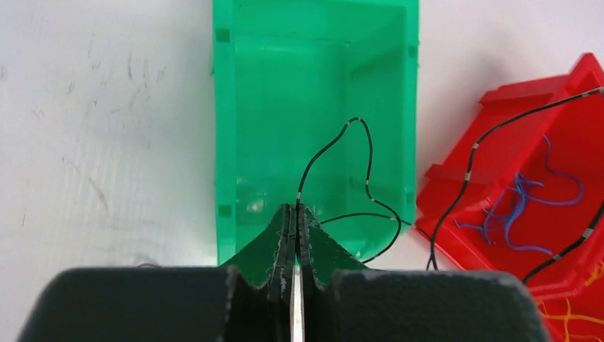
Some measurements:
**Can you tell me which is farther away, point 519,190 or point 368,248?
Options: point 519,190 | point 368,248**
point 519,190

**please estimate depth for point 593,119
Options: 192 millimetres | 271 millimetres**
271 millimetres

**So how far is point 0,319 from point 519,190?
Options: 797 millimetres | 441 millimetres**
441 millimetres

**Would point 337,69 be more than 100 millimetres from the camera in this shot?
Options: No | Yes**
Yes

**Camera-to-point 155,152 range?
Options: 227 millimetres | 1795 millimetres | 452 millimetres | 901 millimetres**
227 millimetres

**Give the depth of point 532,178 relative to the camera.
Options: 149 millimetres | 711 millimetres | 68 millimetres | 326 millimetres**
326 millimetres

